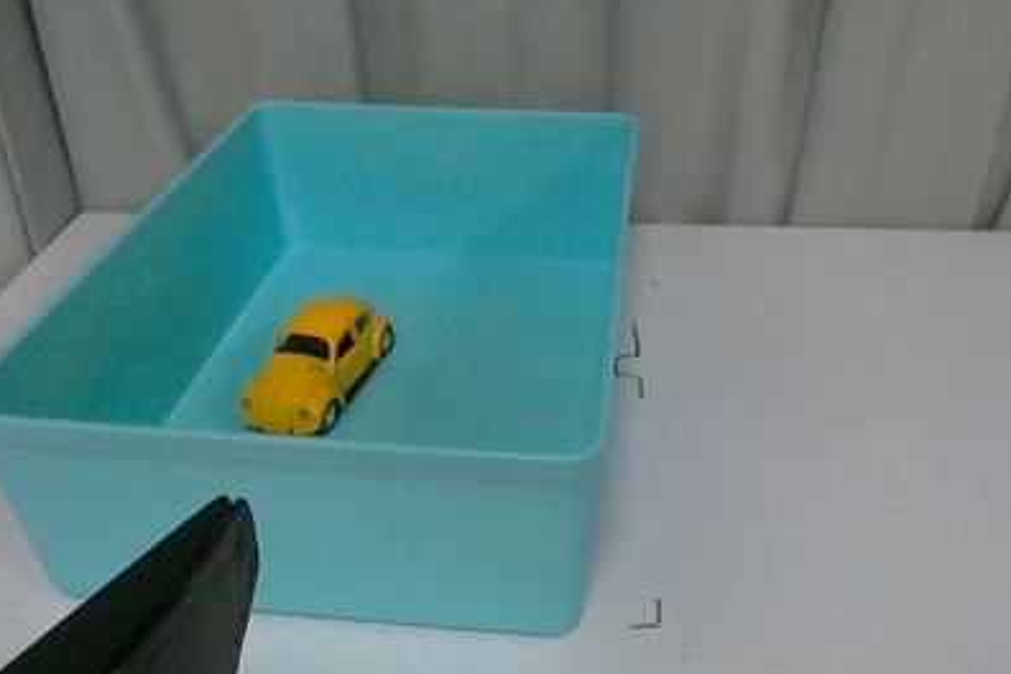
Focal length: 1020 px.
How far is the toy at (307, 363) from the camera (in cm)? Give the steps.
Real size ≈ 4.5 cm
Endpoints: (277, 341), (351, 396)
Size in pixels = √((351 - 277)² + (396 - 341)²) = 92 px
Depth = focal length · real size / size in pixels = 1020 · 4.5 / 92 = 49.9 cm
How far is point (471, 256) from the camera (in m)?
0.64
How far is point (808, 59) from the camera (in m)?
0.59
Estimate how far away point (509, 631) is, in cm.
40.3
